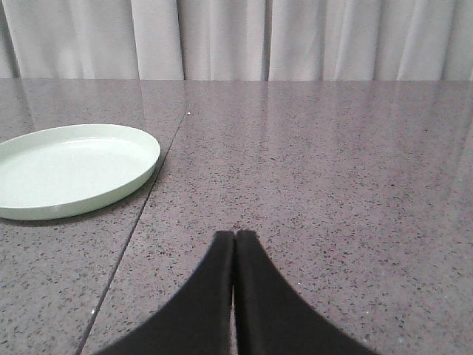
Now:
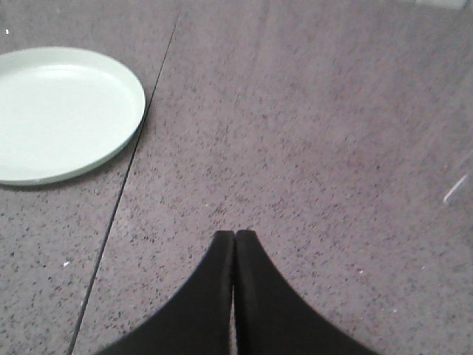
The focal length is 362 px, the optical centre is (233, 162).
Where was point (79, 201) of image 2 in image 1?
[95, 230]
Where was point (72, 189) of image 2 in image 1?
[89, 221]
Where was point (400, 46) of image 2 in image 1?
[391, 107]
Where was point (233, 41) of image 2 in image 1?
[238, 116]
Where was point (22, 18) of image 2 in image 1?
[53, 117]
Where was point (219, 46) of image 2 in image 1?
[225, 119]
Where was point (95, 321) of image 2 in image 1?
[107, 326]
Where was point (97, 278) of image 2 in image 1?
[110, 288]
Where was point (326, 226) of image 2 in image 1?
[351, 233]
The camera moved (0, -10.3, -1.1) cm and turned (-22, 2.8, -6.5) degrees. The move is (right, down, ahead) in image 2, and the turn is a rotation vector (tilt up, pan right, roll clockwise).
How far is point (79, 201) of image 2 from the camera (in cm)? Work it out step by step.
Same point in image 1: (95, 230)
Lens distortion: small
Corrected for the turn = (95, 230) rotated by (22, -2.8, 6.5) degrees = (74, 72)
Parallax in y = 72 - 201 = -129 px
Pixels from centre = 72 - 162 = -90 px
Depth = (focal length · move down - pixels from centre · move ahead) / parallax = (362 · (-10.3) - (-90) · (-1.1)) / (-129) = (-3728.6 - 99) / (-129) = -3827.6 / (-129) = 29.7 cm
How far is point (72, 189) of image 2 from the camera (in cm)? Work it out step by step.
Same point in image 1: (89, 221)
Lens distortion: small
Corrected for the turn = (89, 221) rotated by (22, -2.8, 6.5) degrees = (67, 61)
Parallax in y = 61 - 189 = -128 px
Pixels from centre = 61 - 162 = -101 px
Depth = (focal length · move down - pixels from centre · move ahead) / parallax = (362 · (-10.3) - (-101) · (-1.1)) / (-128) = (-3728.6 - 111.1) / (-128) = -3839.7 / (-128) = 30.0 cm
